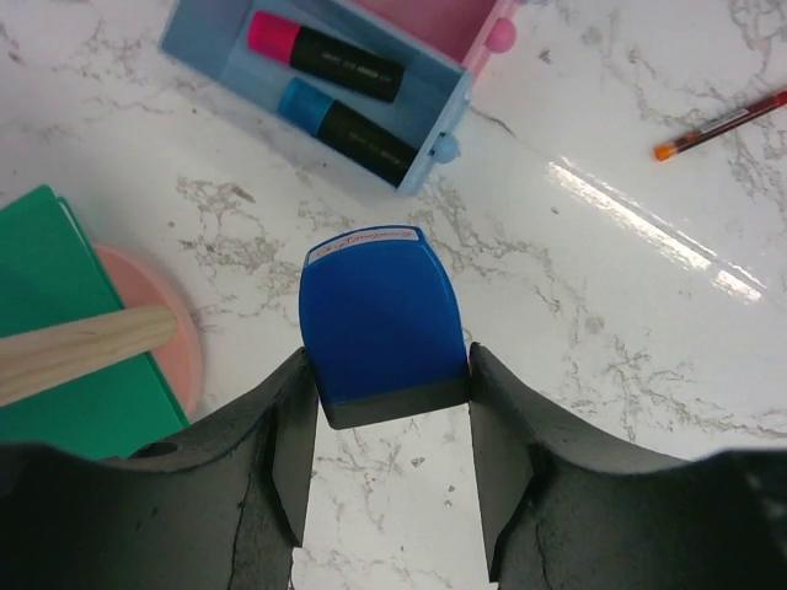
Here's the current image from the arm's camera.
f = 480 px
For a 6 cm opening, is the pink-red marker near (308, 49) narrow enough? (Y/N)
Y.
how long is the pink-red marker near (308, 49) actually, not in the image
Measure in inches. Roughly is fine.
4 in.
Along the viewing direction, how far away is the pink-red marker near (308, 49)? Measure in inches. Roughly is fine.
12 in.
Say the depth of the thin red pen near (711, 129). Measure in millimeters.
311 mm.
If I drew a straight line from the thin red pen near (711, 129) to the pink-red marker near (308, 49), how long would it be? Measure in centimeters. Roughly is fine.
27 cm.
